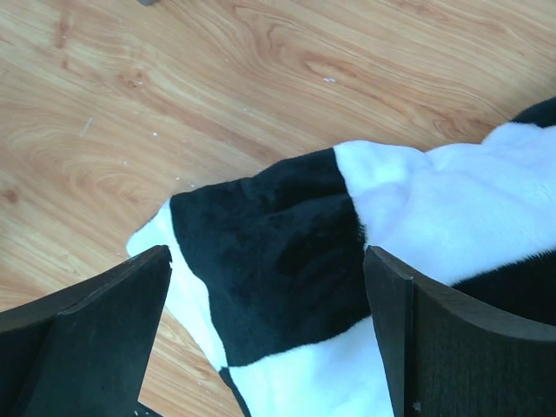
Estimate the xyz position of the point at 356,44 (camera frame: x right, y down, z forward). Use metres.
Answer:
(0.070, -0.146, 0.331)

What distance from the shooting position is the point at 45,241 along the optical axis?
14.49 inches

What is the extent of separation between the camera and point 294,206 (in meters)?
0.26

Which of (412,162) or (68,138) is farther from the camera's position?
(68,138)

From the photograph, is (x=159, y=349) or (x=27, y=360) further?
(x=159, y=349)

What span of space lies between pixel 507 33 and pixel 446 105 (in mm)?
79

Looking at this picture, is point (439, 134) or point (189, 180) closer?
point (439, 134)

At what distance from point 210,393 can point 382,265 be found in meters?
0.29

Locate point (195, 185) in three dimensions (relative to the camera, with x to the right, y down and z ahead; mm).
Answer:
(-76, -22, 349)

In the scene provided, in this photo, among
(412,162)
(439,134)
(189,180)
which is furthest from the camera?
(189,180)

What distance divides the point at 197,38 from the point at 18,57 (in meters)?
0.18

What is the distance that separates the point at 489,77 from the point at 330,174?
6.98 inches

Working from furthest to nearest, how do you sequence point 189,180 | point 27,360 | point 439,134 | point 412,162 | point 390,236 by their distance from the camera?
point 189,180
point 439,134
point 412,162
point 390,236
point 27,360

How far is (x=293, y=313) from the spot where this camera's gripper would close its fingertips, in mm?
70

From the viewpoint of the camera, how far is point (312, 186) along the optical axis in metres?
0.27

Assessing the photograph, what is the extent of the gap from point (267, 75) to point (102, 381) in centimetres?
29.9

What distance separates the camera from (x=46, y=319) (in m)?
0.07

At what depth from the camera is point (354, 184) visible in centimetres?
25.8

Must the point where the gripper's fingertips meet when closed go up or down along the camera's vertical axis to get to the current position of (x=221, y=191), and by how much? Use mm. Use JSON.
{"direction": "up", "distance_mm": 32}

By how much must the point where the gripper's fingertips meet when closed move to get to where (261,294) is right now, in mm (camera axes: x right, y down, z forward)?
(-5, 32, 74)

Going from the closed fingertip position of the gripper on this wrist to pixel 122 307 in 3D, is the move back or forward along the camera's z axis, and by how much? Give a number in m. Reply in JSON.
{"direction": "back", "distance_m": 0.044}

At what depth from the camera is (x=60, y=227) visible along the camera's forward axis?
366 mm

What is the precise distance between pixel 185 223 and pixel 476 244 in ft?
0.68

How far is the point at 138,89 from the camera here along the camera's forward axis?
1.164 ft

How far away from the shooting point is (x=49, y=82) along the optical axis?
1.198 ft

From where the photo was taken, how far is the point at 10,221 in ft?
1.22

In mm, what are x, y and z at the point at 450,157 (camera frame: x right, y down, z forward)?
(119, -35, 256)
